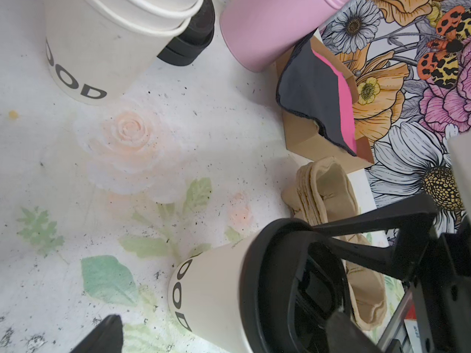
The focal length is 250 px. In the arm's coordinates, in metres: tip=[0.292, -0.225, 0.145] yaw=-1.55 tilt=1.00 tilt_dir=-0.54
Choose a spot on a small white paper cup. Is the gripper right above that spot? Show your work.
Small white paper cup: at (215, 293)
Going straight down, the gripper lands at: (114, 302)
Offset right in the picture ≈ 0.041 m
Offset up in the picture ≈ 0.008 m
Picture right, in the arm's axes = (cos(yaw), sin(yaw)) = (cos(-1.55), sin(-1.55)) = (0.021, -1.000)
Picture up, in the arm's axes = (-sin(yaw), cos(yaw)) = (1.000, 0.021)
Move = offset right × picture right + offset up × picture up = 0.041 × (0.021, -1.000) + 0.008 × (1.000, 0.021) = (0.009, -0.041) m
Target = tip + move = (0.292, -0.225) + (0.009, -0.041) = (0.301, -0.266) m
Length of the move = √(0.009² + (-0.041)²) = 0.042 m
Lined up (within 0.02 m)? 0.042 ≥ 0.02, so no
